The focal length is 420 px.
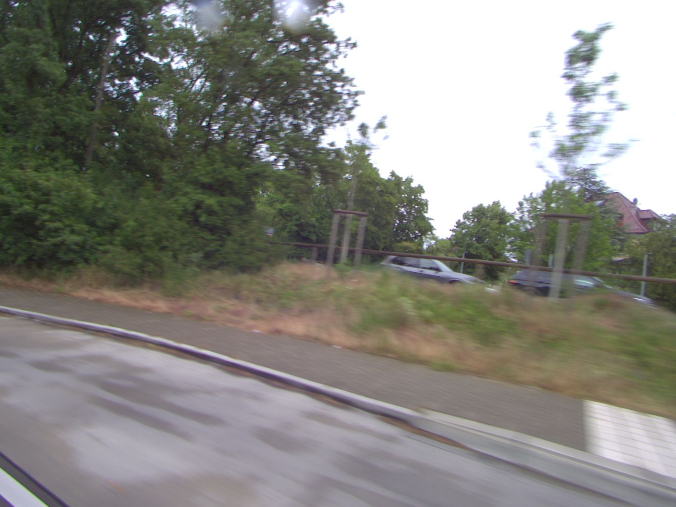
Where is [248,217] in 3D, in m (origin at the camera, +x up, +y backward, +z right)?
(1.02, -12.28, -2.68)

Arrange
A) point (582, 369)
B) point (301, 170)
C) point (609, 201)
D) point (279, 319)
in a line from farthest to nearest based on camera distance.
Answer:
point (609, 201), point (301, 170), point (279, 319), point (582, 369)

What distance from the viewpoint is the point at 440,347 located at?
25.2 feet

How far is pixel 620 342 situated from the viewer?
782 centimetres

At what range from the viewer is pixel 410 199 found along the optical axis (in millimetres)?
42238

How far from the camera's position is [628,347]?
25.2 feet

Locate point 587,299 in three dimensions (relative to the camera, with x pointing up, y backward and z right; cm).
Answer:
(-96, -931, 539)

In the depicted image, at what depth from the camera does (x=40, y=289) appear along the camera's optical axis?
373 inches

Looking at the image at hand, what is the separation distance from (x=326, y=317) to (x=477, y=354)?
319cm

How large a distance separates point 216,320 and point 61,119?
7.77m

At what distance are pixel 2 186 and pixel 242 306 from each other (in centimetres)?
661

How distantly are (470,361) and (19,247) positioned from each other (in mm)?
10791

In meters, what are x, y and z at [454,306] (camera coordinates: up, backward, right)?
(-1.17, -9.68, 2.66)

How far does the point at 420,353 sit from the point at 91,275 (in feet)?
26.5

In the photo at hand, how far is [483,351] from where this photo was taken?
785 cm

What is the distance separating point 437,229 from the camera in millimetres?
41803

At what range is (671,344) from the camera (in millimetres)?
7634

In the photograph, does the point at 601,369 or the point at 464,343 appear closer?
the point at 601,369

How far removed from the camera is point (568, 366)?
6772 millimetres

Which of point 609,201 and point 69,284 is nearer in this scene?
point 69,284

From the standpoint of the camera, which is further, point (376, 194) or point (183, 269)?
point (376, 194)

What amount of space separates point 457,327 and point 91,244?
9.31 m

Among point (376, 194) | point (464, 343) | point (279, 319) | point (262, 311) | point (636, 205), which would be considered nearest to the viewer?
point (464, 343)
